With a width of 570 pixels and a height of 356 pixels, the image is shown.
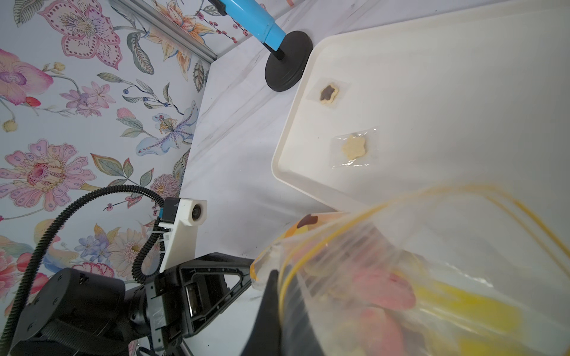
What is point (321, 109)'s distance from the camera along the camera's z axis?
0.312 meters

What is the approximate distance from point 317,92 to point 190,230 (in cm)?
26.5

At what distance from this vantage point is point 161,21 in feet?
1.901

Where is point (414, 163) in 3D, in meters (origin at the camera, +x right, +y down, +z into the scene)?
(0.144, -0.007, 0.210)

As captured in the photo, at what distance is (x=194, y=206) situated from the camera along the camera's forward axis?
9.50 inches

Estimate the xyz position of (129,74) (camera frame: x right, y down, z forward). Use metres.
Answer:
(-0.418, -0.253, 0.560)

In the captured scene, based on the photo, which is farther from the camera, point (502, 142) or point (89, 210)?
point (89, 210)

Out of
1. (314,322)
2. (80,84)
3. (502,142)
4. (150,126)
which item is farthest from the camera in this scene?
(150,126)

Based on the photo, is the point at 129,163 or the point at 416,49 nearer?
the point at 416,49

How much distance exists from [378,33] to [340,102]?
9.2 centimetres

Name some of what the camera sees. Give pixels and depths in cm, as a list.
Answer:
- cookies [355, 148]: 26.0 cm
- tray [432, 92]: 21.5 cm

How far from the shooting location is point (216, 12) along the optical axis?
53.1 centimetres

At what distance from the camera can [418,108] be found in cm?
22.0

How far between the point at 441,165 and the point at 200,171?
52.3 cm

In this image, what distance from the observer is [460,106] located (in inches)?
7.68

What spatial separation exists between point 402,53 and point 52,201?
2.457 ft

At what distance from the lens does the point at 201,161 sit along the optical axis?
1.862ft

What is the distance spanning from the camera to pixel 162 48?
613 millimetres
